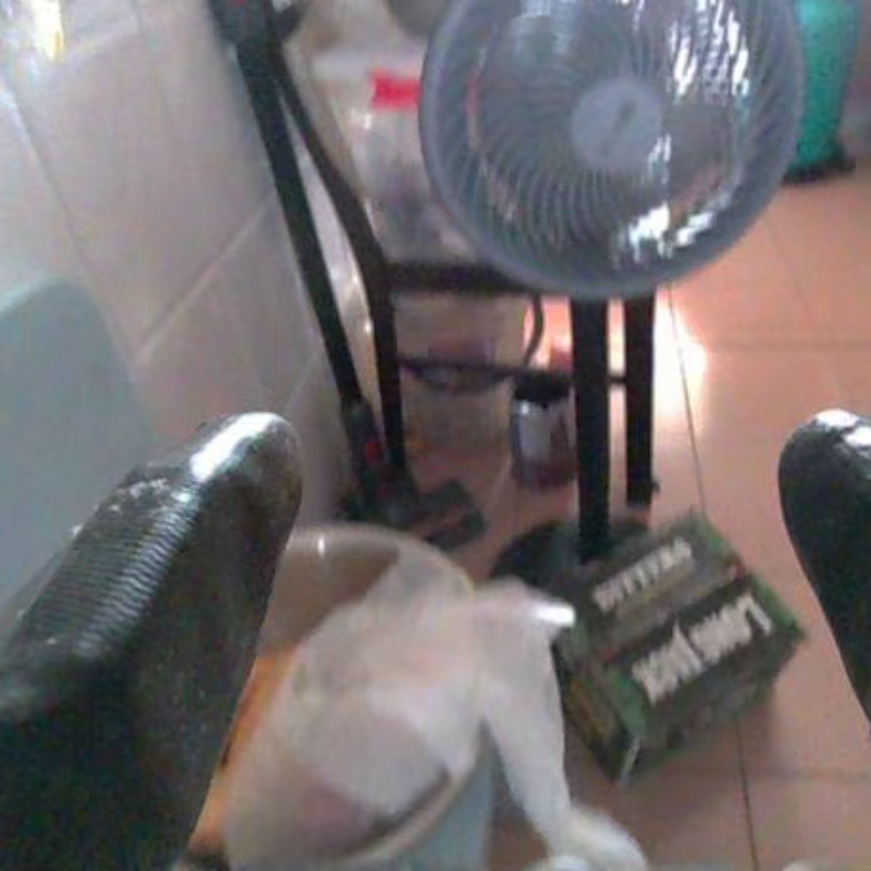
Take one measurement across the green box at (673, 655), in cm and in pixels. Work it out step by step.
Real span ≈ 20.6 cm
Edge pixels: (610, 556), (717, 723)
Span in the image = √((717 − 610)² + (723 − 556)²) = 198 px
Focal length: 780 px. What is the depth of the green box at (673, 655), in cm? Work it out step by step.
Depth = focal length × real span / span in the image = 780 × 20.6 / 198 = 81.2 cm
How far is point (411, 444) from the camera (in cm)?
121.1
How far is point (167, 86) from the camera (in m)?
0.705
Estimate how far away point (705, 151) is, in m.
0.507
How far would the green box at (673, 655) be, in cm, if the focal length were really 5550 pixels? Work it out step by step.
Depth = focal length × real span / span in the image = 5550 × 20.6 / 198 = 577.4 cm
